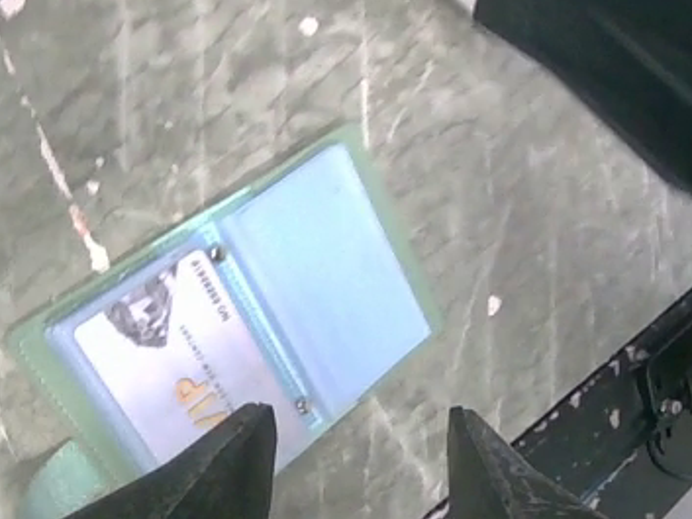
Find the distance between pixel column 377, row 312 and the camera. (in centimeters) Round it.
Roughly 33cm.

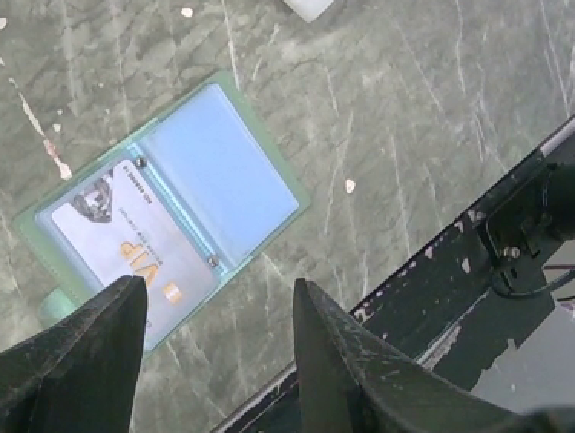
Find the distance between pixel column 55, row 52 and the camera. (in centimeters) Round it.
Roughly 32cm.

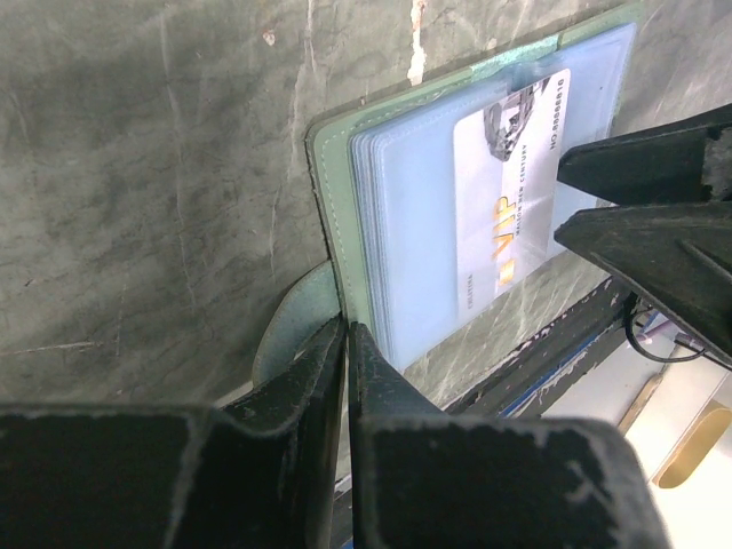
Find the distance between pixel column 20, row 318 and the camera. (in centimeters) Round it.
Roughly 9cm.

